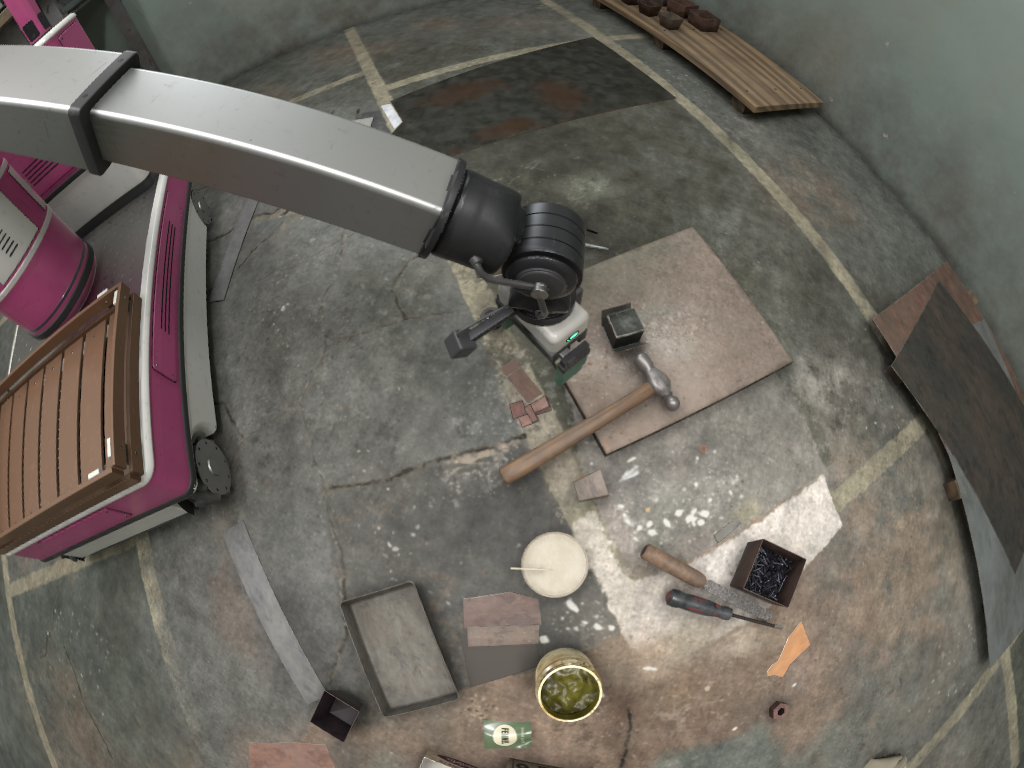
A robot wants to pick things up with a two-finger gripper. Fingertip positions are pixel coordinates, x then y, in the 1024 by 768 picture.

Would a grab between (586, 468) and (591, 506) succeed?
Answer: Yes

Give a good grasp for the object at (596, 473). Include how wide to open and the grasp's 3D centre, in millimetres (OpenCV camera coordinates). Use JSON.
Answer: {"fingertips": [[568, 494], [607, 482]], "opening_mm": 65, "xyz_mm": [119, 164, 679]}

